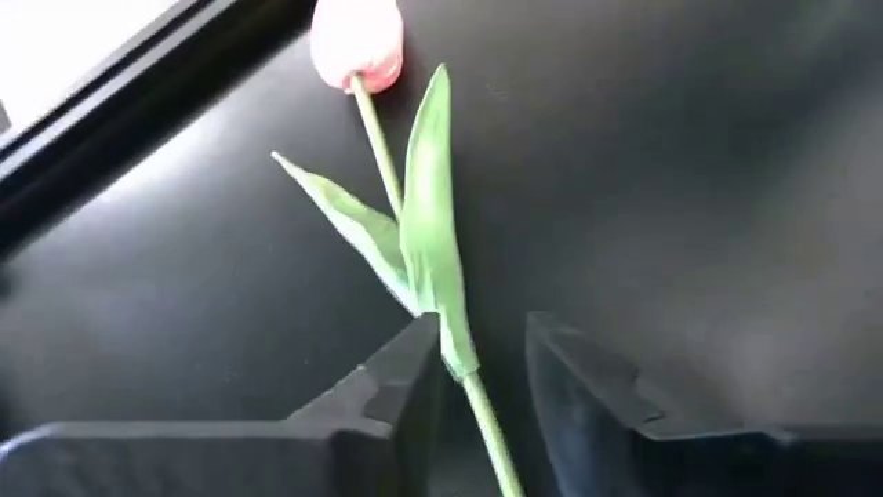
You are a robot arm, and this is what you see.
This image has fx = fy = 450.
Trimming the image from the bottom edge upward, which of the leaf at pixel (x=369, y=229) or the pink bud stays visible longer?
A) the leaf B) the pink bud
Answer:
B
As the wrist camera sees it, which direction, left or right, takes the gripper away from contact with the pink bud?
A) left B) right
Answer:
B
